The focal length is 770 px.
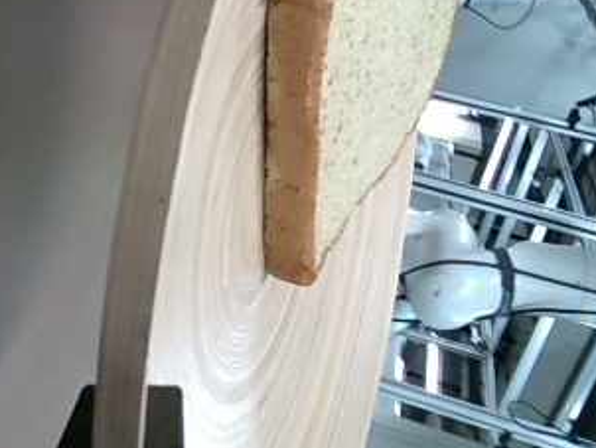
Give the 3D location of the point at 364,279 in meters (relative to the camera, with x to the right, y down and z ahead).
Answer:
(0.027, 0.023, 0.338)

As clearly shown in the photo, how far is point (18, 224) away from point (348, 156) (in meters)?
0.233

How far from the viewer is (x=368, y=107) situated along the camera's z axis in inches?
8.93

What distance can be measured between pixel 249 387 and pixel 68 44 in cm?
24.0

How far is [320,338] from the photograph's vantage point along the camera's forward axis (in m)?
0.298

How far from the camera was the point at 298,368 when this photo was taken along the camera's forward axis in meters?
0.276

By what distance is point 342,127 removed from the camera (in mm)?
214

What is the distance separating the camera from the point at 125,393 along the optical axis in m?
0.114

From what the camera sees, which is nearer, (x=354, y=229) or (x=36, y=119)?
(x=354, y=229)

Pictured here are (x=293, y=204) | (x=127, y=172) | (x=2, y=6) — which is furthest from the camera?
(x=2, y=6)

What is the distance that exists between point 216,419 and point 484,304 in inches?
39.84

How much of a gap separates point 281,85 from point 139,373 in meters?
0.100

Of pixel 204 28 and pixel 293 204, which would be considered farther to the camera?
pixel 293 204

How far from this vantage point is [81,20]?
39.9 centimetres

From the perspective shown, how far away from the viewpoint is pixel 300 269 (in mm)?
229

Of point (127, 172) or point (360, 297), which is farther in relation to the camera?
point (360, 297)

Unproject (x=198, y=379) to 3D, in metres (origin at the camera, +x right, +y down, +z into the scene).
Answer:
(-0.024, 0.037, 0.187)

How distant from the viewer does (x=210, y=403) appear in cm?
19.7

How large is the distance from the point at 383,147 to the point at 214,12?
15.3cm

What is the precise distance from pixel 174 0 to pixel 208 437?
12.8 centimetres

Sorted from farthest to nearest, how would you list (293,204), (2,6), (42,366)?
(42,366) > (2,6) > (293,204)

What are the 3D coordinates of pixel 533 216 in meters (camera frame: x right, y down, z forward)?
(0.546, -0.025, 1.916)

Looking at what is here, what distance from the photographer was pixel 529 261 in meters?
1.187
